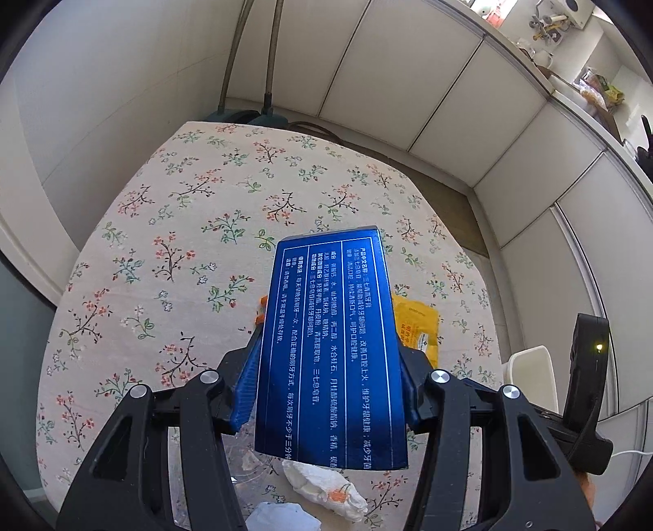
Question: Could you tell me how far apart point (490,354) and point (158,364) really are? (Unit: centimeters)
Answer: 44.0 cm

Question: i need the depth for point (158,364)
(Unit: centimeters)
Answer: 18.2 cm

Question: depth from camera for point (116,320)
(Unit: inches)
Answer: 7.1 in

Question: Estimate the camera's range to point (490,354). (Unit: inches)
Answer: 12.6 in

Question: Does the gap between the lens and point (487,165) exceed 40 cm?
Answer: yes

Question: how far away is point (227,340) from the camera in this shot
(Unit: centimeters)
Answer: 21.9 cm

